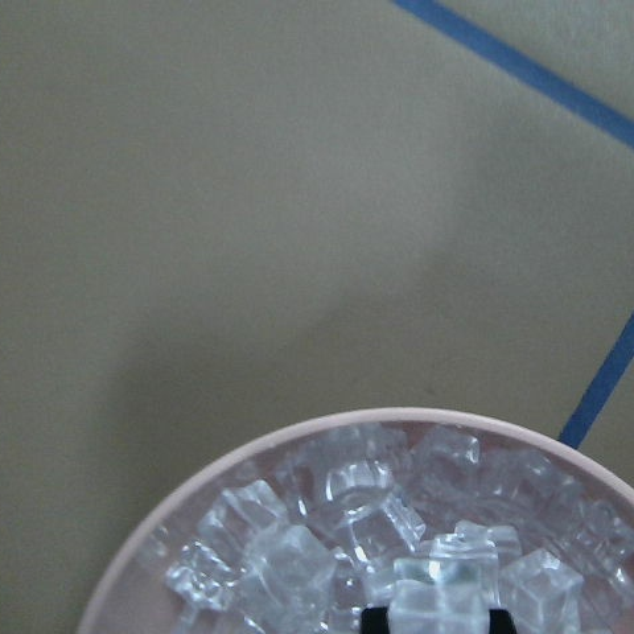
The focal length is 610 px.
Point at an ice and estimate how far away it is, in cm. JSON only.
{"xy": [527, 577], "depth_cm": 20.6}
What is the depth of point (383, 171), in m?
0.27
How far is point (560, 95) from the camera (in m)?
0.26
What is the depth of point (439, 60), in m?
0.26
